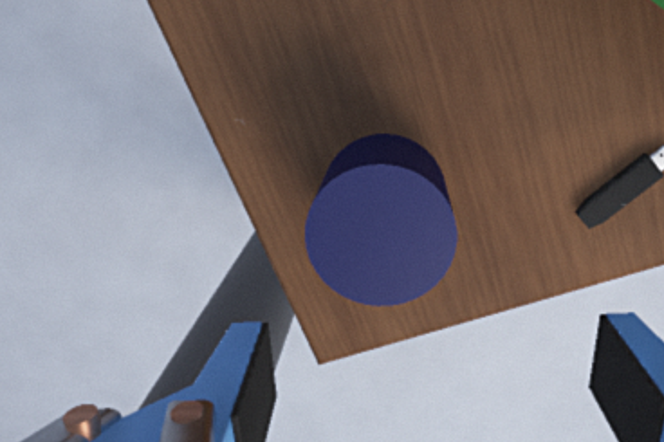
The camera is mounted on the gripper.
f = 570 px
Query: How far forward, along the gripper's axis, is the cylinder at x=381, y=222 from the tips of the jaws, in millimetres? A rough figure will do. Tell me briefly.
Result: Around 77 mm to go.
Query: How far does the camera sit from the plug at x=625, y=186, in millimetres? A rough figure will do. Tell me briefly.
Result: Roughly 223 mm.
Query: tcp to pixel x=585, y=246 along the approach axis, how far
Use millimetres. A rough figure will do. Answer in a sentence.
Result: That'd be 121 mm.
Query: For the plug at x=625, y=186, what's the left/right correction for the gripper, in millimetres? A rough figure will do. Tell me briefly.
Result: About 86 mm right, I think.
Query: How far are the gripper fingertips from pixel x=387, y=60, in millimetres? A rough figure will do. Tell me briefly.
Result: 133 mm away.
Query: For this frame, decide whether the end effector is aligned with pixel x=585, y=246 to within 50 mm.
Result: No
